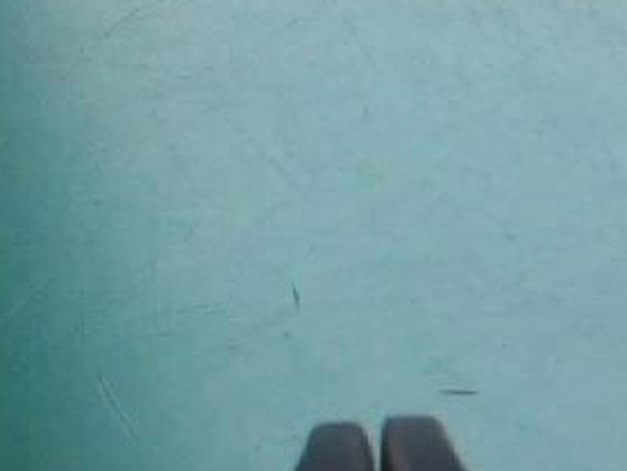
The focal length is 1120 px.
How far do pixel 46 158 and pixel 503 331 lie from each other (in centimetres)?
14.1

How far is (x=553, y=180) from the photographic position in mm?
326

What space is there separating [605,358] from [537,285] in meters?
0.027

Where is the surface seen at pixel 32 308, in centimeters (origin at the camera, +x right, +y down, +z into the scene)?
(-7.4, 1.9, 30.1)

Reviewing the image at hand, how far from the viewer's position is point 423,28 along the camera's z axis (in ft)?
1.198

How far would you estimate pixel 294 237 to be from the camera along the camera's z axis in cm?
31.4

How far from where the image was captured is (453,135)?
0.337m

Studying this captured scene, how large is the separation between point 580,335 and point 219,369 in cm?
9.5

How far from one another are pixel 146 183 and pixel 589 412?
13.9cm

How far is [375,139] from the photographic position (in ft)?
1.103

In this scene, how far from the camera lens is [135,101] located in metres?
0.346

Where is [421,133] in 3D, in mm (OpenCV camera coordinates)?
(33, -31, 337)

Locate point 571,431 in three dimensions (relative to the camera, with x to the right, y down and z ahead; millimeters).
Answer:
(64, 49, 278)

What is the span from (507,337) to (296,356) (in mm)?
56

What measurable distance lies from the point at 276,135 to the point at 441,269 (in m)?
0.068

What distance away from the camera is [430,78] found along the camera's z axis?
0.351 metres

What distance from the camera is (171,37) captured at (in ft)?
1.189

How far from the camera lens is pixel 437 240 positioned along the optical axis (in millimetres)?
313
